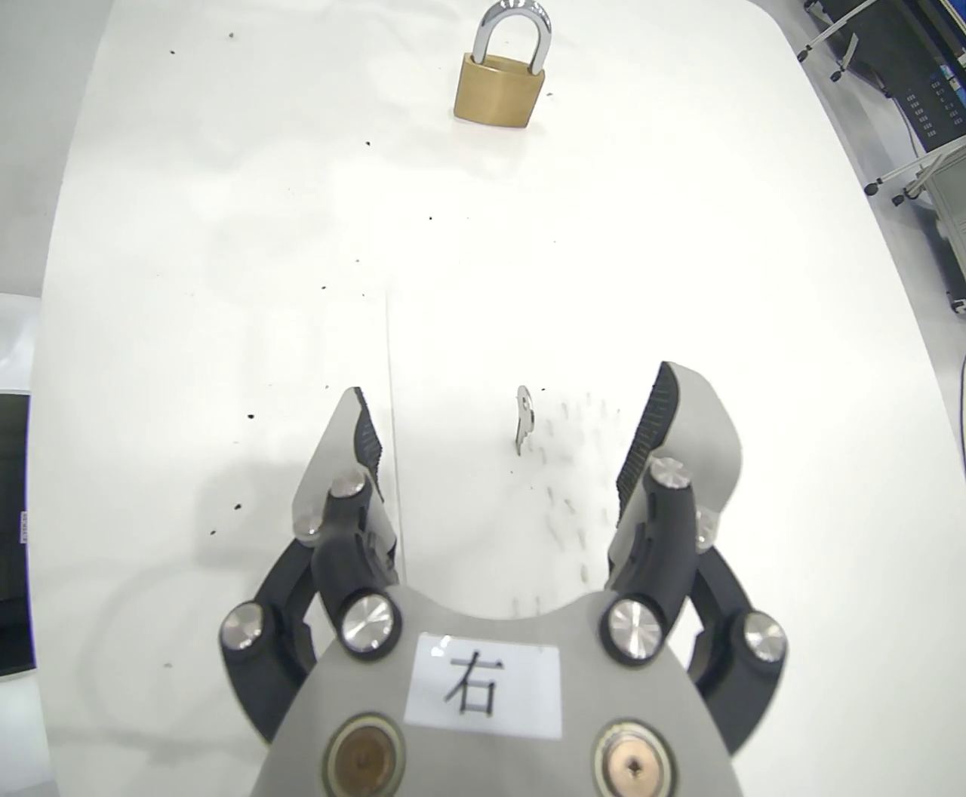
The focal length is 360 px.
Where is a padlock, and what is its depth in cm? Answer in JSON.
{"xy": [498, 90], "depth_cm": 19.1}
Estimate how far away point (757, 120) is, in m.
0.299
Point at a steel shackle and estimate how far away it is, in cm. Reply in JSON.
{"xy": [498, 15], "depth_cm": 16.0}
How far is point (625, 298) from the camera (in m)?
0.207
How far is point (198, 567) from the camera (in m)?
0.127
